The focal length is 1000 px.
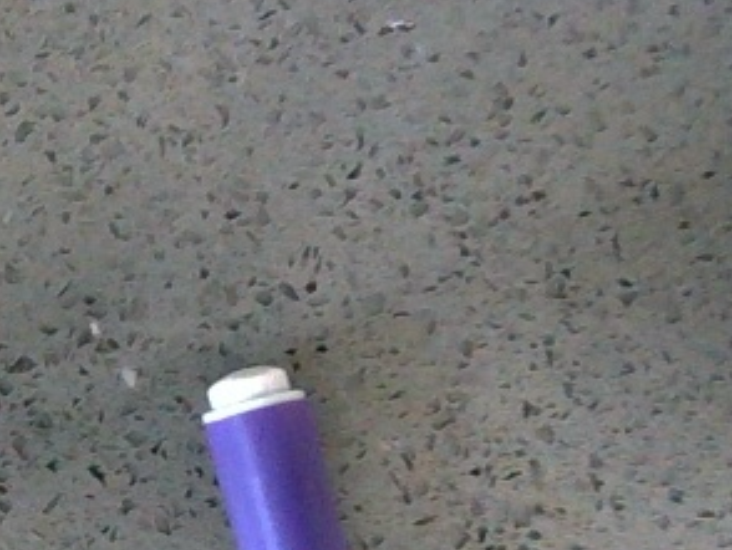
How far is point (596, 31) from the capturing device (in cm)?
17.7

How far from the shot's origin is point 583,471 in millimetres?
159

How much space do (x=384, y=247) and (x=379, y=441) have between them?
0.100 feet

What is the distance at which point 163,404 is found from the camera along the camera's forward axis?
0.149 meters

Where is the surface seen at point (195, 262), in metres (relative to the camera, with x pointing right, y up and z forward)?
(-0.027, 0.002, 0.155)

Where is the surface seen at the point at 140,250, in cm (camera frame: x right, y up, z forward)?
(-3.5, 0.4, 15.3)

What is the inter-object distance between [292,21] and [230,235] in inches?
1.46

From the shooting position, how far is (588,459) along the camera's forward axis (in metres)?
0.160

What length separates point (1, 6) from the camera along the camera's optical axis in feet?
0.519

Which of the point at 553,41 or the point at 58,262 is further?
the point at 553,41

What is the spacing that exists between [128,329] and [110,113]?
0.115 ft

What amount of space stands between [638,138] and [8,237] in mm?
102

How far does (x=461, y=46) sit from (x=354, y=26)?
0.058 feet

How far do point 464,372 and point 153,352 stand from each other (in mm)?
49

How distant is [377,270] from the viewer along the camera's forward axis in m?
0.160

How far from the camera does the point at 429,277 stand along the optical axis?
161 mm

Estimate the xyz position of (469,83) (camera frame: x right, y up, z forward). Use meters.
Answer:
(0.016, 0.030, 0.170)

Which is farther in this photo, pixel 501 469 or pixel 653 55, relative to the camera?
pixel 653 55

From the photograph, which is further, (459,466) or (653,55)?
(653,55)

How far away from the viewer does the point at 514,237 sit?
0.166 metres

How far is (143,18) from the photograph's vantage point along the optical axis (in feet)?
0.532
